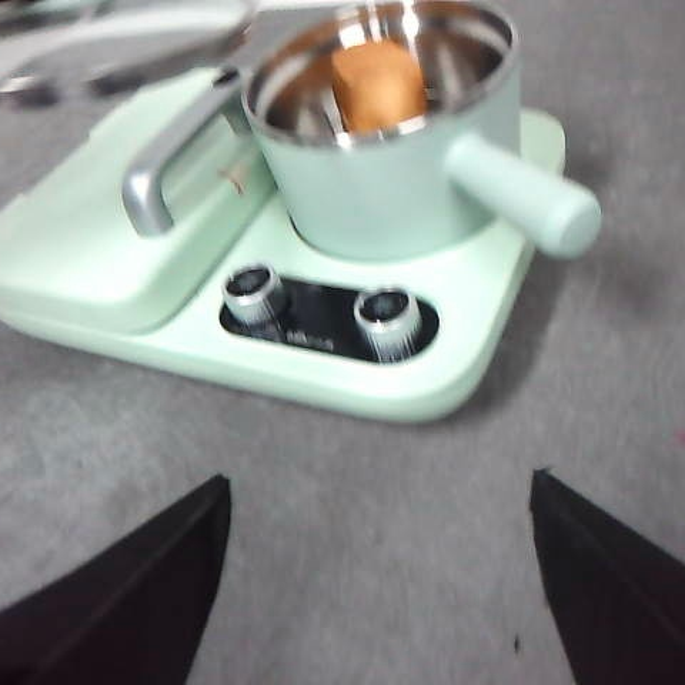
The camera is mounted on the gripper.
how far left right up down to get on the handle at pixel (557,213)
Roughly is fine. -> To line the gripper up with the handle at pixel (557,213), it should move 0.08 m right and 0.02 m up.
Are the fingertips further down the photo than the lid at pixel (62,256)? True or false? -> True.
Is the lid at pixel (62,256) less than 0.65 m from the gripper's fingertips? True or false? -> True
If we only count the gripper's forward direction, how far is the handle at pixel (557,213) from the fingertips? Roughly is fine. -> Depth-wise, along the approach, the handle at pixel (557,213) lies in front of the fingers by 0.18 m.
